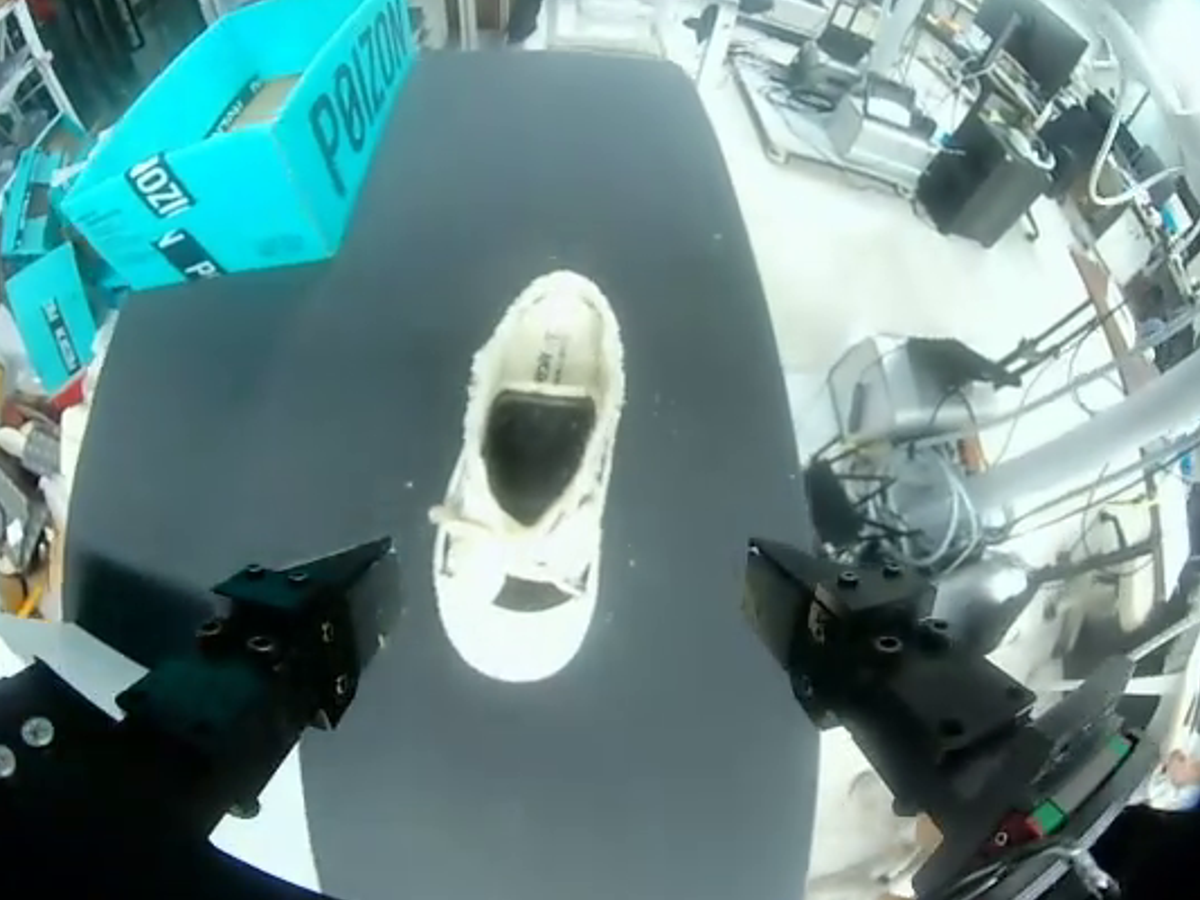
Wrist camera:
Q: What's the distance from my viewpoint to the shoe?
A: Approximately 243 mm.
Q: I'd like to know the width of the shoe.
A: I'd estimate 76 mm.
